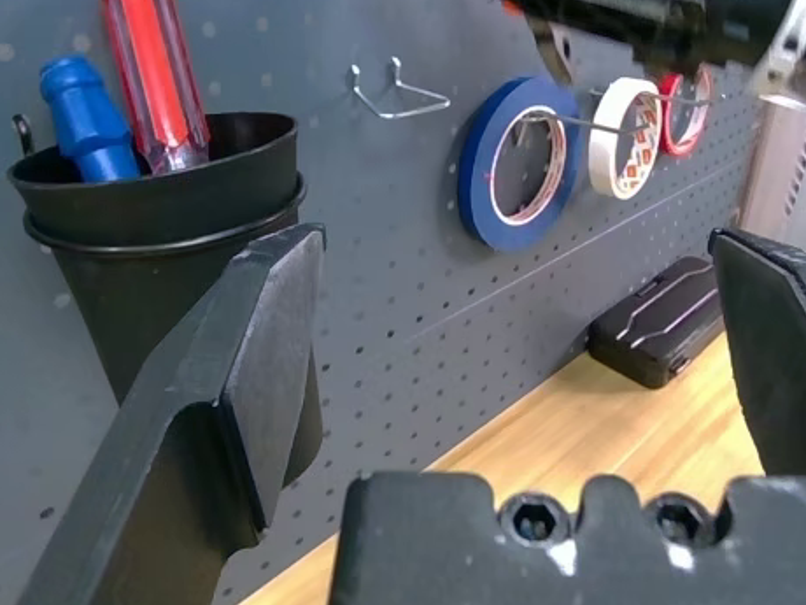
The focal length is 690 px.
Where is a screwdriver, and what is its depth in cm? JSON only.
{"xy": [141, 9], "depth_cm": 23.4}
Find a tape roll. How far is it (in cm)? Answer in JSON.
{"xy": [526, 97], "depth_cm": 43.3}
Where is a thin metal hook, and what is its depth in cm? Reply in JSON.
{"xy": [393, 64], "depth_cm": 35.6}
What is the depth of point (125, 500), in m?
0.066
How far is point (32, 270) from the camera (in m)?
0.257
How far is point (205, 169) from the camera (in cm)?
18.2
